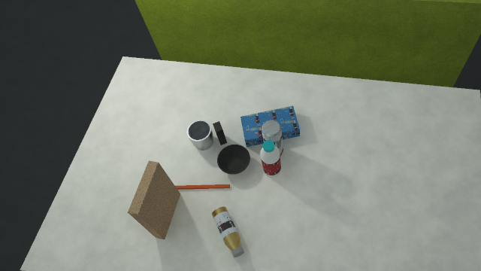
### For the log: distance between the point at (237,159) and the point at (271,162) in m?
0.15 metres

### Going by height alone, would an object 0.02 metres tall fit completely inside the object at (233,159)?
Yes

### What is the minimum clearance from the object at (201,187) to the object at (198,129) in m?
0.11 metres

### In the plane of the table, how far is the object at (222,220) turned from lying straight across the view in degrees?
65°

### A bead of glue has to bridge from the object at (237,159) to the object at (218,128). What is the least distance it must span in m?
0.03 metres

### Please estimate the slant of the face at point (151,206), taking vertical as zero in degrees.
0°

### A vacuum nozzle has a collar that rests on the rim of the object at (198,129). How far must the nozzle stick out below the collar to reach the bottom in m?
0.06 metres

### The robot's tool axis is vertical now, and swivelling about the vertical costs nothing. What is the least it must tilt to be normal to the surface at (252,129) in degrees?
0°

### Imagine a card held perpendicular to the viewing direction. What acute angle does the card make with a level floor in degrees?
32°

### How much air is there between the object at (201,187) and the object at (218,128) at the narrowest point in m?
0.13 metres

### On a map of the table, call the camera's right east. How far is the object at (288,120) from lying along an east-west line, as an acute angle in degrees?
9°

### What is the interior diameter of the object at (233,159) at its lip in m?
0.09 metres

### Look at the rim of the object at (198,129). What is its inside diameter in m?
0.07 metres

